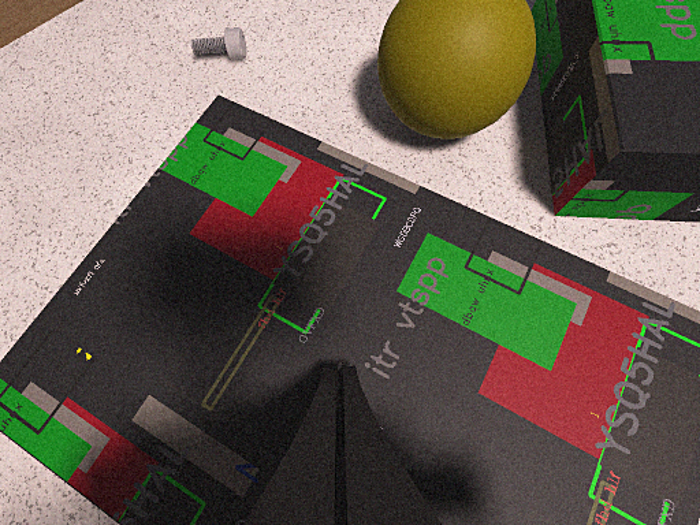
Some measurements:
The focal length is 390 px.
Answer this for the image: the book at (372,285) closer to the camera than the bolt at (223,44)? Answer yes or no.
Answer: Yes
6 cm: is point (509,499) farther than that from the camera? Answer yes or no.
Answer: Yes
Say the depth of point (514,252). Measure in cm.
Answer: Approximately 15.5 cm
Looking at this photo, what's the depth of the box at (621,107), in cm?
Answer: Approximately 13.8 cm
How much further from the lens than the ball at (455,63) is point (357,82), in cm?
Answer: Approximately 6.9 cm
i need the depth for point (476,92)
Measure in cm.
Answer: Approximately 14.9 cm
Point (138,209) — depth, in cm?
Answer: Approximately 16.9 cm
